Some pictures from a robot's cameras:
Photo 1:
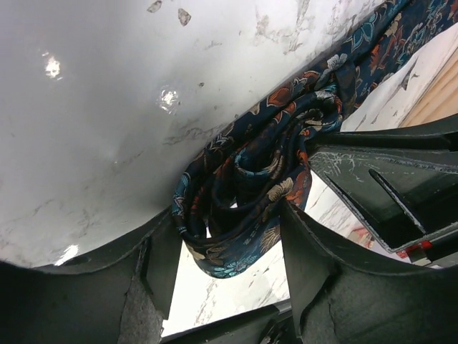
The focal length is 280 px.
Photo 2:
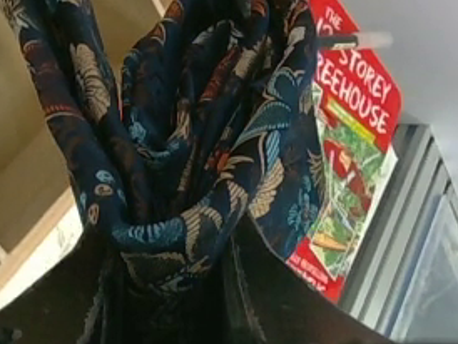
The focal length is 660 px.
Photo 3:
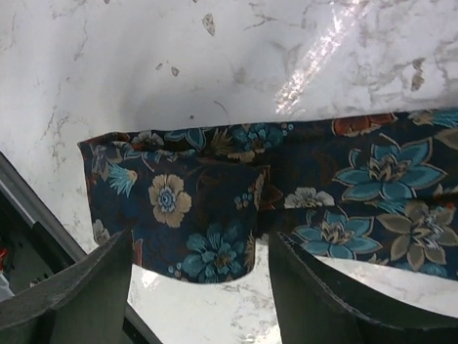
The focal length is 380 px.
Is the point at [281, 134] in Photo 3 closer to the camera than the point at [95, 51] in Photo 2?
no
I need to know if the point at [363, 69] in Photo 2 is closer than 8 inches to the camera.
no
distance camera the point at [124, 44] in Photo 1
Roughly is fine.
4 inches
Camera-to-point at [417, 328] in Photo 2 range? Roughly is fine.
23 inches
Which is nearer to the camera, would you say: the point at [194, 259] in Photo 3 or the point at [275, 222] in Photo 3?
the point at [194, 259] in Photo 3
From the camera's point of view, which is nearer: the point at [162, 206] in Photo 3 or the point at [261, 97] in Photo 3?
the point at [162, 206] in Photo 3
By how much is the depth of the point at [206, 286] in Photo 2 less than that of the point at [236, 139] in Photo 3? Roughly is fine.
4 inches
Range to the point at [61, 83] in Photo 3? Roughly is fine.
11 inches
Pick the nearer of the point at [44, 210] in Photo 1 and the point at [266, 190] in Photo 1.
the point at [44, 210] in Photo 1
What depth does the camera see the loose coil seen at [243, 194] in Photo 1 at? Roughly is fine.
5 inches
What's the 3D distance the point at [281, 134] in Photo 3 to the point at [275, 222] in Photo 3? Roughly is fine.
2 inches
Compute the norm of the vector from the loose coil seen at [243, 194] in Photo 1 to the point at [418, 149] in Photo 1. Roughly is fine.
4 inches
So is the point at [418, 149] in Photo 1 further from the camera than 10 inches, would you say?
no
